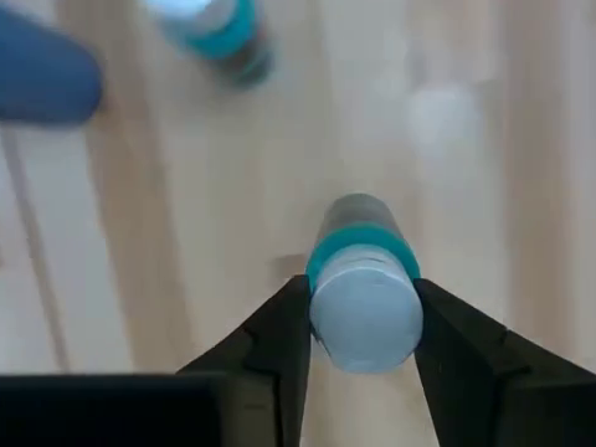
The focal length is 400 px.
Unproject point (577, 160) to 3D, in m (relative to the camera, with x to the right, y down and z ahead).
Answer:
(0.156, -0.035, 0.213)

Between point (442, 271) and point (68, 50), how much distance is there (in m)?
0.222

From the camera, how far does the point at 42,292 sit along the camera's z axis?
23.9cm

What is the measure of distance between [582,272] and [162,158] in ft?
0.814

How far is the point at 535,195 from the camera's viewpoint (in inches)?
8.56

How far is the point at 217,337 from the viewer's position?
23.9 centimetres

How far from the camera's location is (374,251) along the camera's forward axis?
0.102m

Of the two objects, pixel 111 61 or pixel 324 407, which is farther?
pixel 324 407

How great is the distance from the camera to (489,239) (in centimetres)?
22.2

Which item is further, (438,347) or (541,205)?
(541,205)

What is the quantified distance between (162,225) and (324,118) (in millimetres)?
108

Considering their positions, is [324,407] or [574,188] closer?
[574,188]

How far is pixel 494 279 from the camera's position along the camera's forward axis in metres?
0.226

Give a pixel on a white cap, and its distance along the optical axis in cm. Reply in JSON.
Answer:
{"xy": [360, 311], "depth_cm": 9.0}

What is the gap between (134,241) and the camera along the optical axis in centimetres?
23.3

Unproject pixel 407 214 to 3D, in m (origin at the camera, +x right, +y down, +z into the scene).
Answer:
(0.062, -0.005, 0.223)

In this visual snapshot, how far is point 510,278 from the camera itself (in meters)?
0.225

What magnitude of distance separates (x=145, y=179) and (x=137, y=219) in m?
0.023
